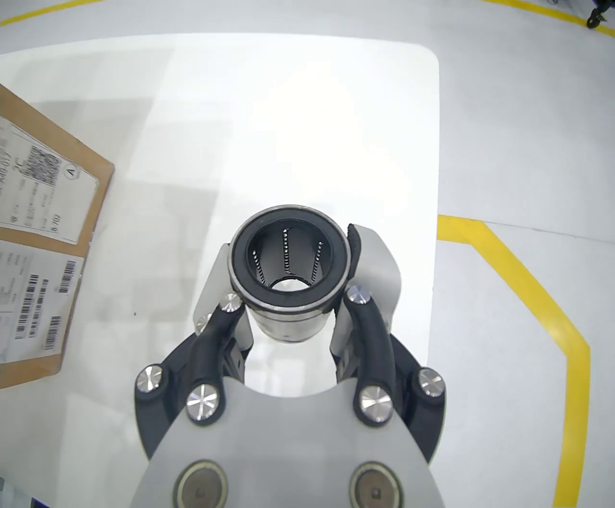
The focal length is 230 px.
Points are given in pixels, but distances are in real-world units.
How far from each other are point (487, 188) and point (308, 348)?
999 millimetres

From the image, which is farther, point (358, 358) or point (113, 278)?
point (113, 278)

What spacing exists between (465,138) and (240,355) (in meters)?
1.171

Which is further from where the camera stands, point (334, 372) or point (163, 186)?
point (163, 186)

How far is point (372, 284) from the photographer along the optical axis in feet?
0.283

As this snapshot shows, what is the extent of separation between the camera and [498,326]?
71.5 cm

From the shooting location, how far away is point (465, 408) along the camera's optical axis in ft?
2.195

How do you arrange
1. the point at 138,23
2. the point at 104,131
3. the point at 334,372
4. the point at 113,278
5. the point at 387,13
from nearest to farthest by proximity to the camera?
the point at 334,372
the point at 113,278
the point at 104,131
the point at 387,13
the point at 138,23

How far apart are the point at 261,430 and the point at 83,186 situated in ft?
0.965

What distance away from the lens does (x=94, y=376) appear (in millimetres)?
215

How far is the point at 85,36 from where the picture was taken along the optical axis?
1.289 m

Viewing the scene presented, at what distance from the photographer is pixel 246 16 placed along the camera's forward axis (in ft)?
3.831

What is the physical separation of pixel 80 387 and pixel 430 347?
2.780 ft

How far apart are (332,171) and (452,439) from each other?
91.6 centimetres

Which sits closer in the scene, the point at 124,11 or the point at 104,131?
the point at 104,131

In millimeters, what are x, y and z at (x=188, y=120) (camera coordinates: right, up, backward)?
(-130, 148, -268)

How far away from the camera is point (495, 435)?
0.640m

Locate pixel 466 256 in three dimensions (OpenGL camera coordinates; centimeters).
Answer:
(59.6, -4.1, -77.8)

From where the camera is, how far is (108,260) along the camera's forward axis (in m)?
0.240

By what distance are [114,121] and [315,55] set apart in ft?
0.876

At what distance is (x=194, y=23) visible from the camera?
1.195m

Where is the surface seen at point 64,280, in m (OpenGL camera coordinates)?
(-0.234, -0.035, -0.218)

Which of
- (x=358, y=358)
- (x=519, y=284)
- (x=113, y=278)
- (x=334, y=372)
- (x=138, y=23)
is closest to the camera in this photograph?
(x=358, y=358)
